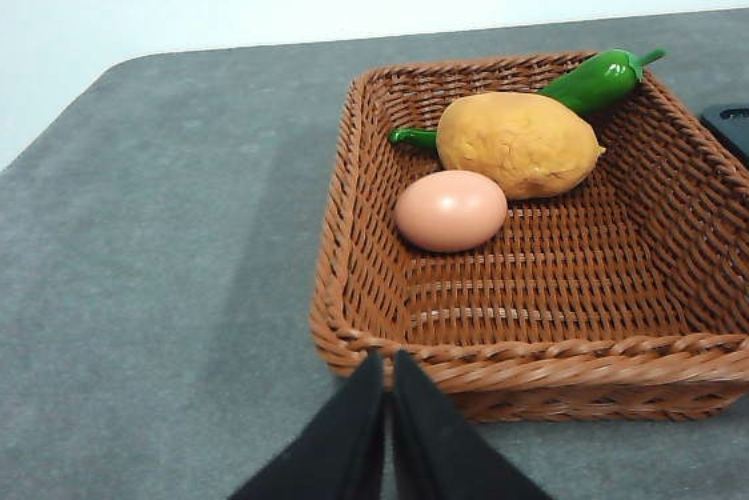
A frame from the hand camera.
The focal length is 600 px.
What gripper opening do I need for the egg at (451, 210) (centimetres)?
6 centimetres wide.
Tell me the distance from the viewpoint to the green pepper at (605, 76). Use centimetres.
Around 37 centimetres.
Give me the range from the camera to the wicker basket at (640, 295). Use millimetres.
The wicker basket at (640, 295) sits about 292 millimetres away.
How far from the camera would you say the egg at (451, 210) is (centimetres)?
That's 30 centimetres.
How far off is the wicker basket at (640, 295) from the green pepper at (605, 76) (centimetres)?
Looks like 15 centimetres.
